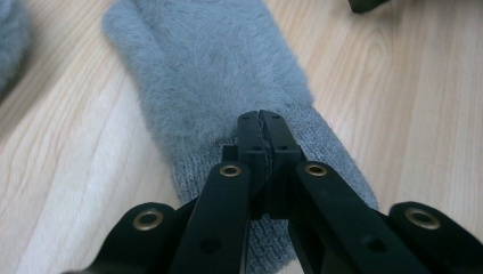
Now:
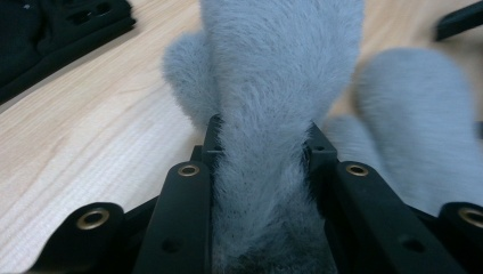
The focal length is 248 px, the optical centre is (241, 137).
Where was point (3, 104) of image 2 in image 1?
out of view
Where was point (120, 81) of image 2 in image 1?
out of view
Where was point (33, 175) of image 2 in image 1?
out of view
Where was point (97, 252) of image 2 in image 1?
on the gripper
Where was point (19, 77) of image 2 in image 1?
out of view
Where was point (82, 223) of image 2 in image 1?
on the gripper
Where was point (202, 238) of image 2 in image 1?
on the gripper
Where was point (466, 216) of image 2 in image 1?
on the gripper
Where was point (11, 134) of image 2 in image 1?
out of view
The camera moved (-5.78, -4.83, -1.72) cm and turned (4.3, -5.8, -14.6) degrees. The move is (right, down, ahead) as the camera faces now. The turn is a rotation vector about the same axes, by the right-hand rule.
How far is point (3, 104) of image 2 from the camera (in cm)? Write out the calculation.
Same point in image 1: out of view, so can't triangulate
Depth ≈ 16.0 cm
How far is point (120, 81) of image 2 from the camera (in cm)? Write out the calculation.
Same point in image 1: out of view, so can't triangulate
Depth ≈ 17.6 cm
